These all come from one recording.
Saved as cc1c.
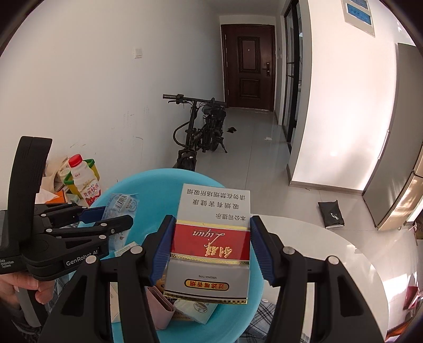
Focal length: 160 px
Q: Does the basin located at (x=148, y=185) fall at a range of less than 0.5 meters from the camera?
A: yes
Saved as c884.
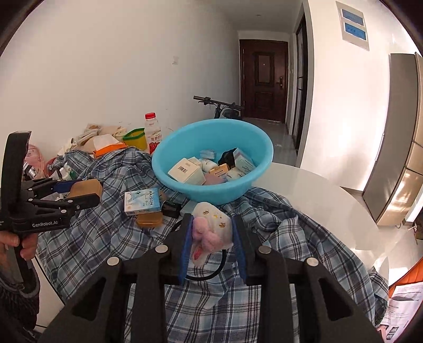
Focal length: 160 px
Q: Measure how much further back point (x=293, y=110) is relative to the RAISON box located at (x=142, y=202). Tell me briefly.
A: Close to 2.426 meters.
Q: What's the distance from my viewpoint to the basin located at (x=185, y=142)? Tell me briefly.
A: Its depth is about 0.497 meters.
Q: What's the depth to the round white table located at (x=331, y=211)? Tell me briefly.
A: The depth is 0.360 meters.
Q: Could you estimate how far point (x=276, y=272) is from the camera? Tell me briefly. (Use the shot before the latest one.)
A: It's 0.061 meters away.
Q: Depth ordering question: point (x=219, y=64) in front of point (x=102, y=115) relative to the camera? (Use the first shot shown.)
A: no
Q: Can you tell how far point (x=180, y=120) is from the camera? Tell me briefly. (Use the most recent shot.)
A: Around 1.552 meters.
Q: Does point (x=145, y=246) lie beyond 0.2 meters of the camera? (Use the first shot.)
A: no
